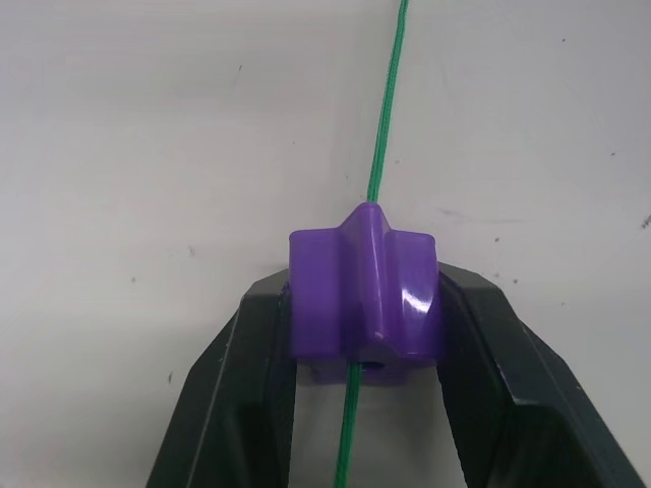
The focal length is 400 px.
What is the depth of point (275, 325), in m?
0.070
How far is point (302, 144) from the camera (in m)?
0.129
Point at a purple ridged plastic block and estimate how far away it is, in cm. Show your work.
Location: (362, 275)
Edge pixels: (292, 294), (439, 292)
Apparent span = sqrt((439 - 292)^2 + (294 - 292)^2) = 147 px
Actual span ≈ 3.0 cm
Distance = focal length * actual span / apparent span = 400 * 3.0 / 147 = 8.2 cm
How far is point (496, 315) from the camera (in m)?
0.068
